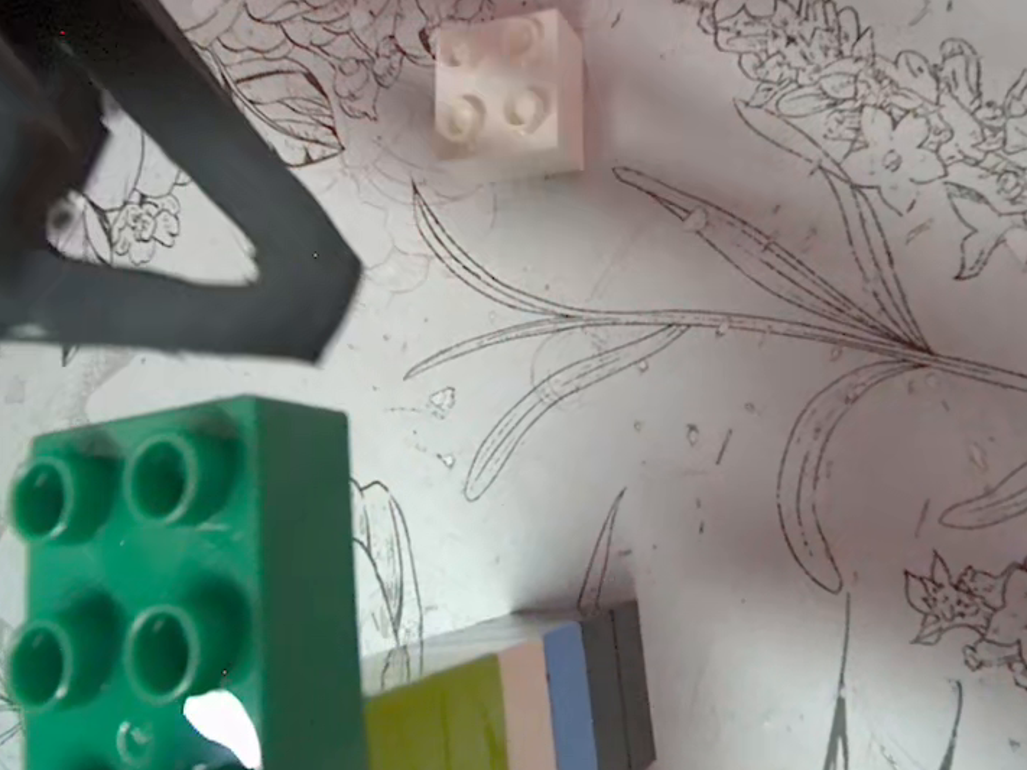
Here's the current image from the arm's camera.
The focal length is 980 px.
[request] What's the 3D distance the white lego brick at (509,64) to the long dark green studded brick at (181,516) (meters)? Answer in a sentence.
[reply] Measured in 3D, the distance from the white lego brick at (509,64) to the long dark green studded brick at (181,516) is 0.164 m.
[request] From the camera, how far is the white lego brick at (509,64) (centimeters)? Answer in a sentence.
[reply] From the lens, the white lego brick at (509,64) is about 23.1 cm away.
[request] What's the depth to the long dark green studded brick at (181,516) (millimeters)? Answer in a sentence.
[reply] The long dark green studded brick at (181,516) lies at roughly 85 mm from the camera.
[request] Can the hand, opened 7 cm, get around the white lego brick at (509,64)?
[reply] Yes.
